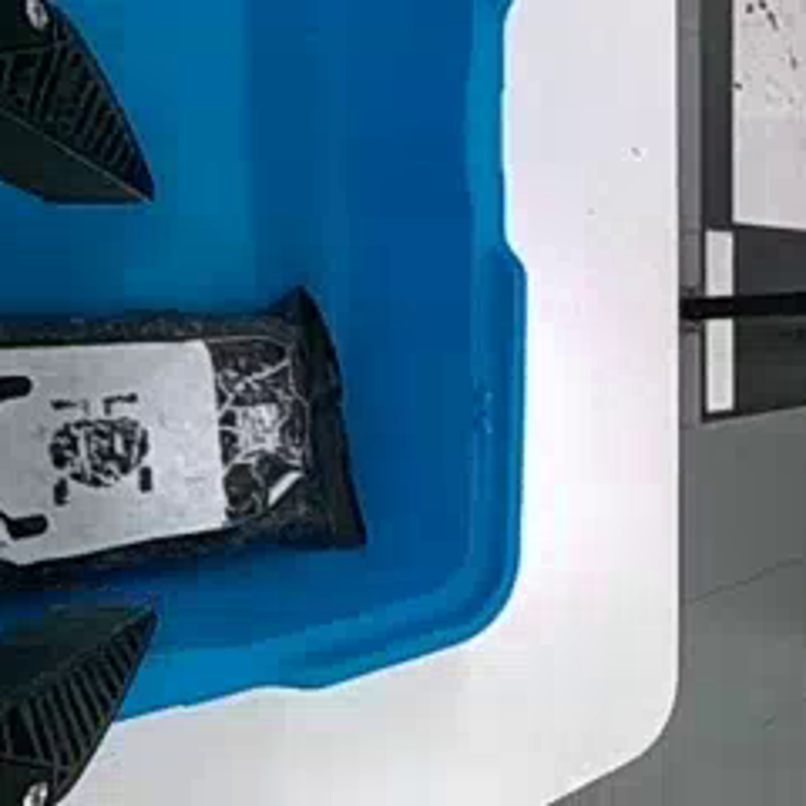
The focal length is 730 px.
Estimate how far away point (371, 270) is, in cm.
25.7
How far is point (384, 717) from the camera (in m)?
0.297
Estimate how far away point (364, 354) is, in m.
0.262
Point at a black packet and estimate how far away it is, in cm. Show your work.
Pixel: (115, 444)
Edges: (75, 319), (115, 568)
Size in the image = sqrt((115 - 75)^2 + (568 - 319)^2) = 252 px
Actual size ≈ 7.0 cm
Depth = focal length * actual size / size in the image = 730 * 7.0 / 252 = 20.3 cm
